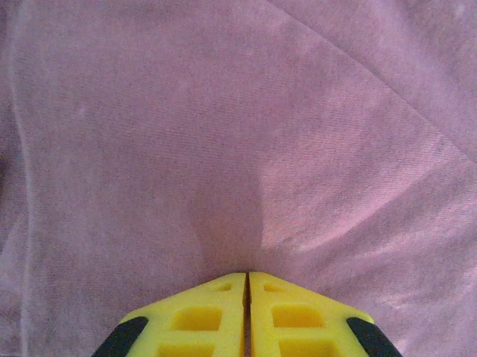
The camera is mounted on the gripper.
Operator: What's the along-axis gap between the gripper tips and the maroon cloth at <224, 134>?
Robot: Around 1.6 cm forward.
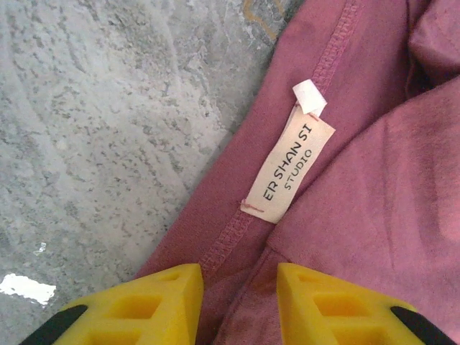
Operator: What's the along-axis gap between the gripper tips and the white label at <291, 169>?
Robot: Around 2.1 cm forward.
